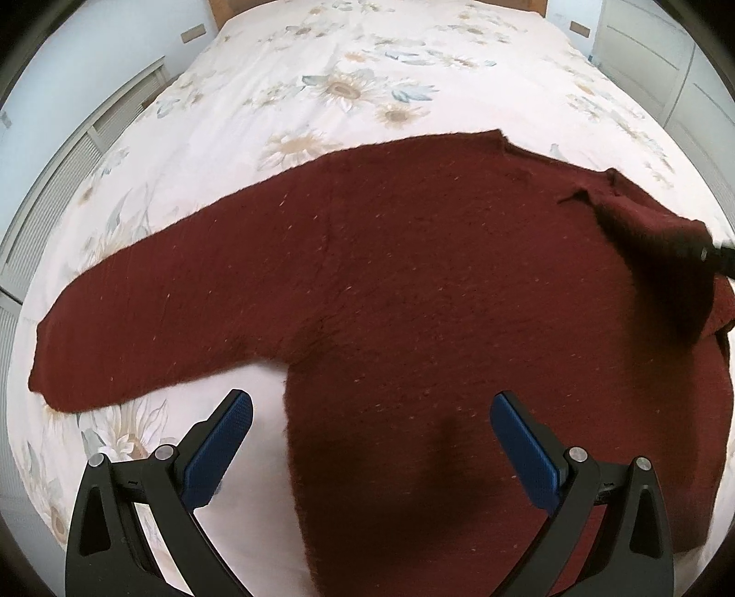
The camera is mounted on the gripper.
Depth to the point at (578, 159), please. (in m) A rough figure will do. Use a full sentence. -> The distance from the camera to the point at (578, 159) is 0.22 metres.
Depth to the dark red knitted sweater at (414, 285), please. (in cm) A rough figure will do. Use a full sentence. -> The range from the camera to the dark red knitted sweater at (414, 285) is 16 centimetres.
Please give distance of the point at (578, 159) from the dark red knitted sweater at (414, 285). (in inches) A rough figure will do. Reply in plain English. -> Straight-line distance, the point at (578, 159) to the dark red knitted sweater at (414, 285): 10 inches.
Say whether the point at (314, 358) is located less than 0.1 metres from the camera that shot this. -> no
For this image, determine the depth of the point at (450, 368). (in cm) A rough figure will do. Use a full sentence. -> The point at (450, 368) lies at roughly 15 centimetres from the camera.
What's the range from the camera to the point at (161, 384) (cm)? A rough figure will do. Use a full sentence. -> From the lens, the point at (161, 384) is about 15 centimetres away.
